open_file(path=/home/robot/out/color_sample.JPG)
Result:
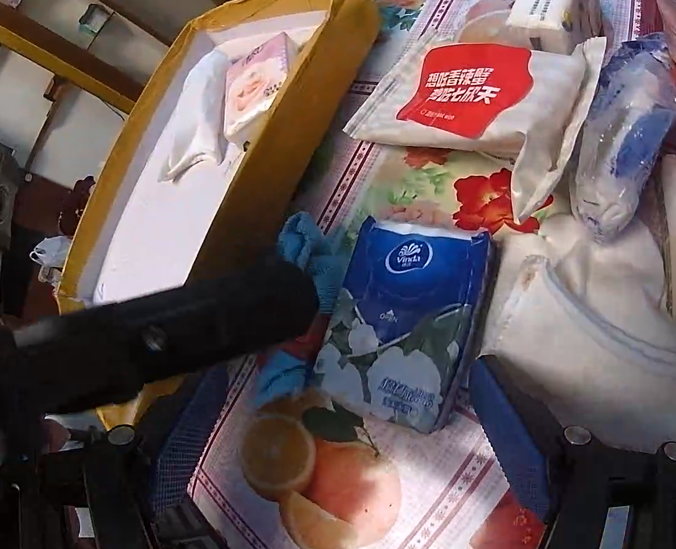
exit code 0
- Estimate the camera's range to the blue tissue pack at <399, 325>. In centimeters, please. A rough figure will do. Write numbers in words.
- Thirteen centimetres.
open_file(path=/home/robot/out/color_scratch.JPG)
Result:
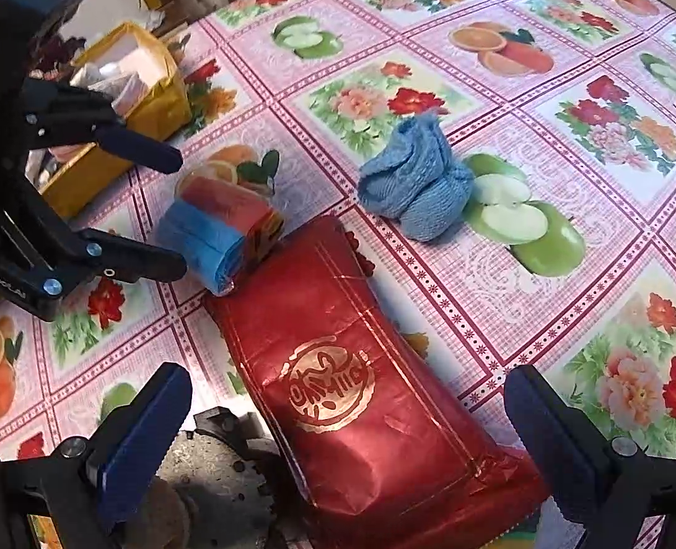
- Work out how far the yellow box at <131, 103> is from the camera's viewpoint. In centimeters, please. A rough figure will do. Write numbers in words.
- Twenty-three centimetres.
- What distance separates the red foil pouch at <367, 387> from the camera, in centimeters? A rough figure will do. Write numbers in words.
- Fourteen centimetres.
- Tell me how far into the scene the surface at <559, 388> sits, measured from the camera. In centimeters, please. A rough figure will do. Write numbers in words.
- Fifteen centimetres.
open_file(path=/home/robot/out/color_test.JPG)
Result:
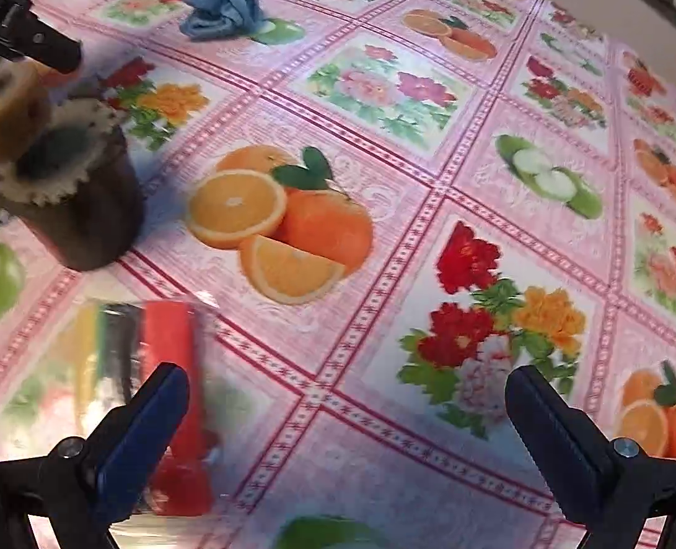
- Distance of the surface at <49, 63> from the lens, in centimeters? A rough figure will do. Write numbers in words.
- Fourteen centimetres.
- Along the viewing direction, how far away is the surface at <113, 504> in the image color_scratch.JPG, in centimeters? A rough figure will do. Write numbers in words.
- Six centimetres.
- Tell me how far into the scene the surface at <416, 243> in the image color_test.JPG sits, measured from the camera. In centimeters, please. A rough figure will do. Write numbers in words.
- Eighteen centimetres.
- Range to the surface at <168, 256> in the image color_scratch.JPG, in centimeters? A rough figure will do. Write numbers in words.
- Seventeen centimetres.
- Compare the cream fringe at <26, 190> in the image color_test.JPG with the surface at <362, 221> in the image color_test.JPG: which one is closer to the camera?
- The cream fringe at <26, 190> in the image color_test.JPG.
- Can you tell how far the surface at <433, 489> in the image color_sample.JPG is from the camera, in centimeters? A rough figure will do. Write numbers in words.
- Thirteen centimetres.
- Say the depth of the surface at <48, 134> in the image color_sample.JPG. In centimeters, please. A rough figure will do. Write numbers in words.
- One hundred forty-three centimetres.
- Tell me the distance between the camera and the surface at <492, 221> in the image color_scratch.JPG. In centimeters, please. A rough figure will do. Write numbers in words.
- Nineteen centimetres.
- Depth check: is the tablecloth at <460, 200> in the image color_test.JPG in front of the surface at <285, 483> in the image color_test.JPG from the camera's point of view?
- No.
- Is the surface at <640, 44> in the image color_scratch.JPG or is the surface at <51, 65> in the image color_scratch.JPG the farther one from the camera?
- The surface at <51, 65> in the image color_scratch.JPG.
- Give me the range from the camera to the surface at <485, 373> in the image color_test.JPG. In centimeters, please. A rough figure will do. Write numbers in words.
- Sixteen centimetres.
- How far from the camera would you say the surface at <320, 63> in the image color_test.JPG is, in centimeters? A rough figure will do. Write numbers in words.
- Twenty-three centimetres.
